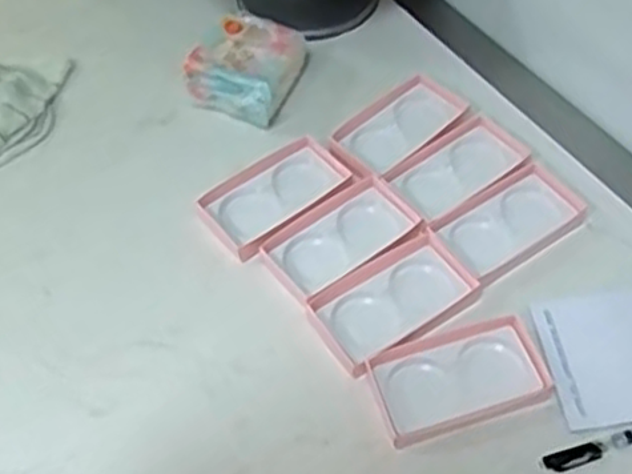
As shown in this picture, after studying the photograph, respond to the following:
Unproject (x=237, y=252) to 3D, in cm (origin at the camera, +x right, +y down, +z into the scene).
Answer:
(-7.6, 1.5, 80.2)

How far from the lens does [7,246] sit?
33.22 inches

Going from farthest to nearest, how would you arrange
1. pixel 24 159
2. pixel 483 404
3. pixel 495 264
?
pixel 24 159 → pixel 495 264 → pixel 483 404

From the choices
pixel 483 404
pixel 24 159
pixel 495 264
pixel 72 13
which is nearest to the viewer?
pixel 483 404

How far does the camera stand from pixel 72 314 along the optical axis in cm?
78.1

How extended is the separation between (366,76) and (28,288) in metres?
0.464

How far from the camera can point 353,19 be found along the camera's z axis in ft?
3.397

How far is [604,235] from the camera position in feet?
2.688

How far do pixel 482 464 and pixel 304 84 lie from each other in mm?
496

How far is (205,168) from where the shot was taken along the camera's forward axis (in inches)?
34.12

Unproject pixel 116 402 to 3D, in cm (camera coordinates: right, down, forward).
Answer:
(-16.9, 14.0, 70.9)

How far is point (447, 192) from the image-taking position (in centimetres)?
84.7

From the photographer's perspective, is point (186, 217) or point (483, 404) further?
point (186, 217)

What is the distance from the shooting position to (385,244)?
79.5 centimetres

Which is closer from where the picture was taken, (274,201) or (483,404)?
(483,404)

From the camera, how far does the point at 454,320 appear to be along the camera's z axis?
749 mm

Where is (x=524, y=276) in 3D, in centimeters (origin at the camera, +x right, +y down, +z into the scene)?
(20.1, 3.8, 78.7)

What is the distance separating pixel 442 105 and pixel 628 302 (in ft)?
0.994

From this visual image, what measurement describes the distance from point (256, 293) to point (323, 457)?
16.7 cm

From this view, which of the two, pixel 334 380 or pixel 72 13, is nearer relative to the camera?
pixel 334 380

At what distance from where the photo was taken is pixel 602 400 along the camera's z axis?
2.305 feet

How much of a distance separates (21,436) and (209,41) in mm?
473

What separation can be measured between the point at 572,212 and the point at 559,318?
11.9 centimetres
